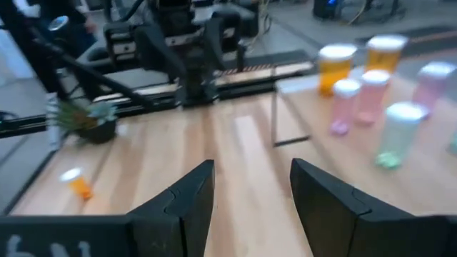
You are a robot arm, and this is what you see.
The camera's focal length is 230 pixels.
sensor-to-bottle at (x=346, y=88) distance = 24.5 centimetres.
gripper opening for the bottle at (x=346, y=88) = 2.2 centimetres.
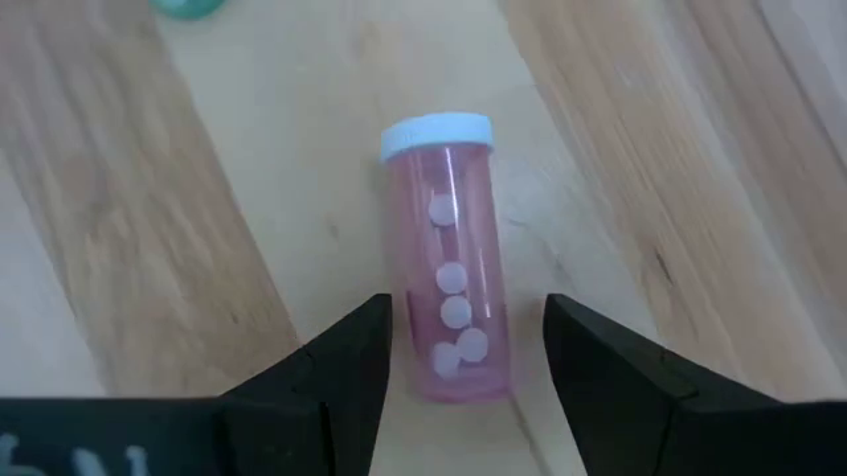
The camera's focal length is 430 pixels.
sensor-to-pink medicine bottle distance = 9.7 centimetres.
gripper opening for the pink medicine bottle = 2.5 centimetres.
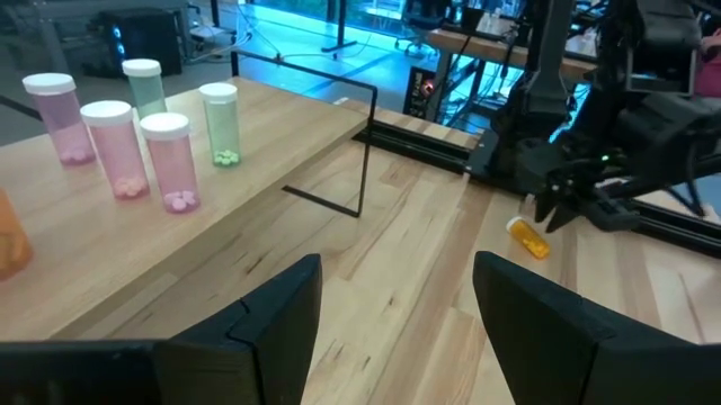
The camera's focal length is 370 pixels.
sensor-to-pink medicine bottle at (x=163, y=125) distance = 21.4 centimetres.
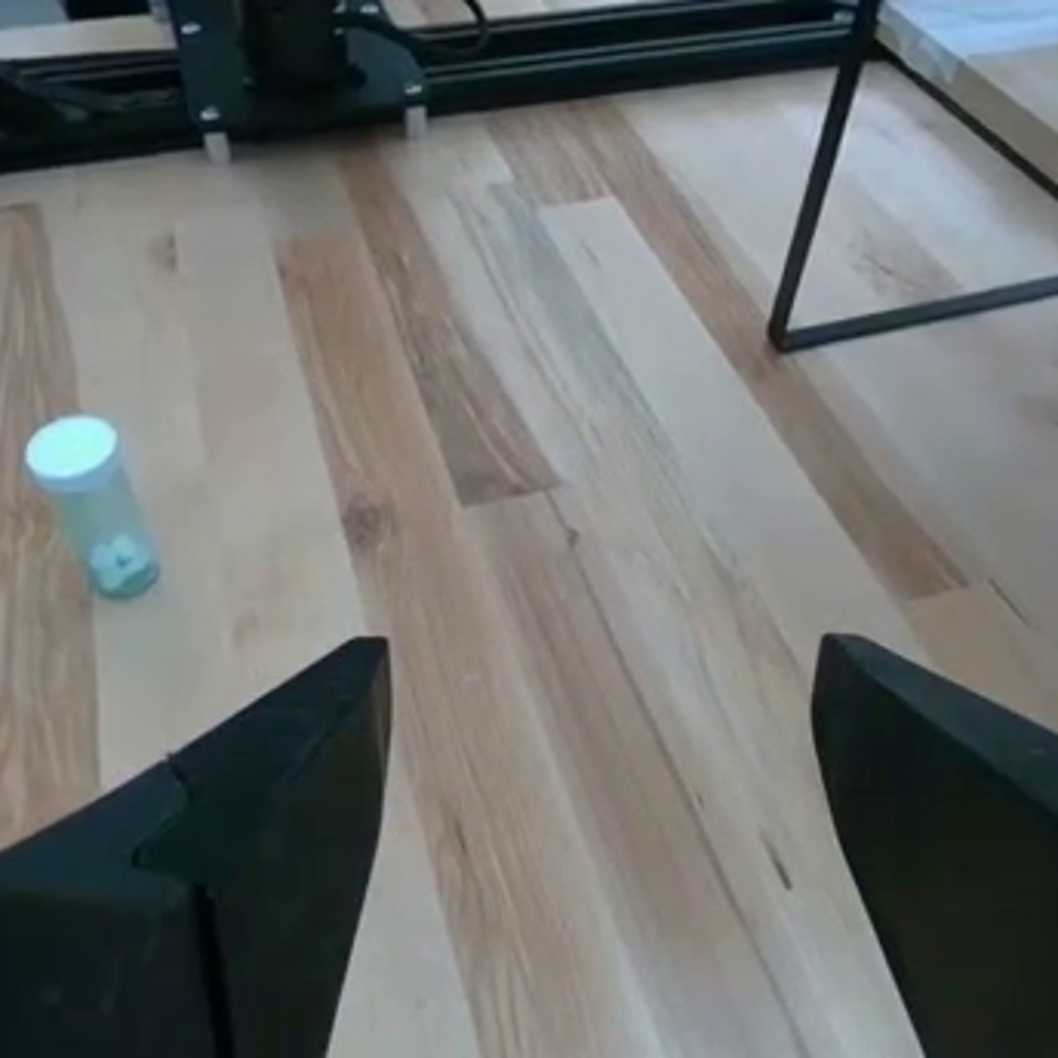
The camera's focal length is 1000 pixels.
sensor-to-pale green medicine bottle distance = 29.2 centimetres.
